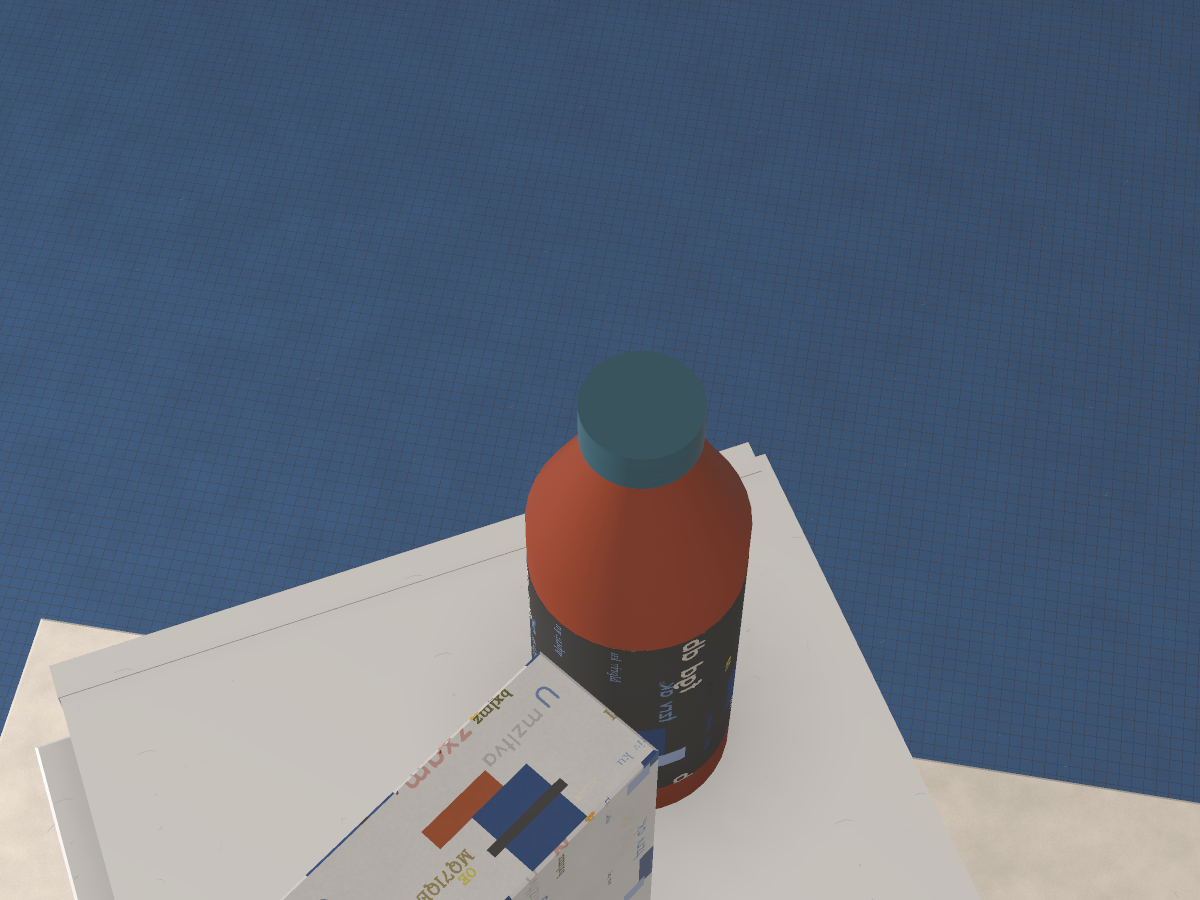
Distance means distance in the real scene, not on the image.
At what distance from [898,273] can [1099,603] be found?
0.455 meters

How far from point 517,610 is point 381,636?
1.65 inches

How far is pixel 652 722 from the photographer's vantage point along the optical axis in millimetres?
601

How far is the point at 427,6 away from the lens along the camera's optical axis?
2.749 metres

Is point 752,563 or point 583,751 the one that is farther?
point 752,563

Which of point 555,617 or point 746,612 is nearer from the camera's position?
point 555,617

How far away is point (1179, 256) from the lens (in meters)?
2.550

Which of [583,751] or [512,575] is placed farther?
[512,575]

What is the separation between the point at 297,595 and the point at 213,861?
0.088 meters

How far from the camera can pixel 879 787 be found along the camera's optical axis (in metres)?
0.656

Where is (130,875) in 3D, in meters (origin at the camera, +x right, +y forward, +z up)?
(-0.133, 0.641, -0.121)

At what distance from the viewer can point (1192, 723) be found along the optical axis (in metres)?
2.245

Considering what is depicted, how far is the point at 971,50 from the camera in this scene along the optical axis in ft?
8.899

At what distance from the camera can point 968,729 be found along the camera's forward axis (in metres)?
2.242

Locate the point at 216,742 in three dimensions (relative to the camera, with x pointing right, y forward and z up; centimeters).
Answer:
(-11.3, 66.3, -8.6)

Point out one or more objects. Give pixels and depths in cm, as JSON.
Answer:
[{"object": "bottle", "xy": [644, 562], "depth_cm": 54.0}]

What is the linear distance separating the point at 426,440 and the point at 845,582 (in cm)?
47.2

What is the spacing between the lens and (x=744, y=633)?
68.2 cm
